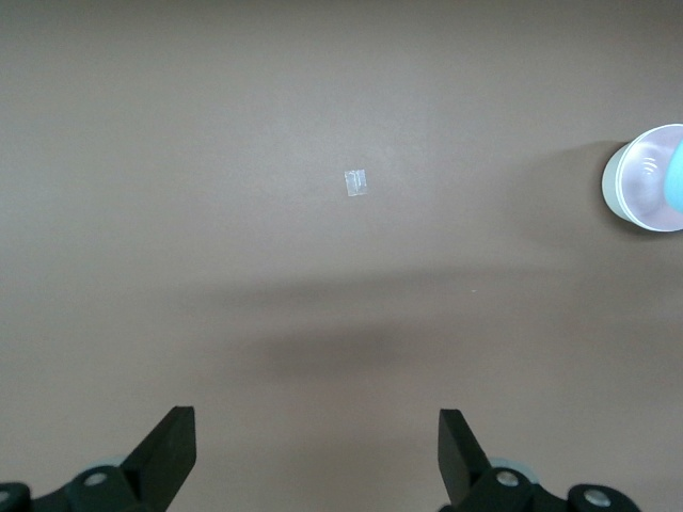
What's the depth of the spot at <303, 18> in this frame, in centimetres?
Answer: 48.2 cm or so.
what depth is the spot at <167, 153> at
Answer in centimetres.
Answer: About 49.7 cm.
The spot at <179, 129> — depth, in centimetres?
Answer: Looks like 49.4 cm.
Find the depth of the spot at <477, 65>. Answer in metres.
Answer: Depth: 0.491 m.
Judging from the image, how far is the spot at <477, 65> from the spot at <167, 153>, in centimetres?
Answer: roughly 38.7 cm
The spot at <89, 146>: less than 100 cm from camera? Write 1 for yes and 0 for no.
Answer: 1
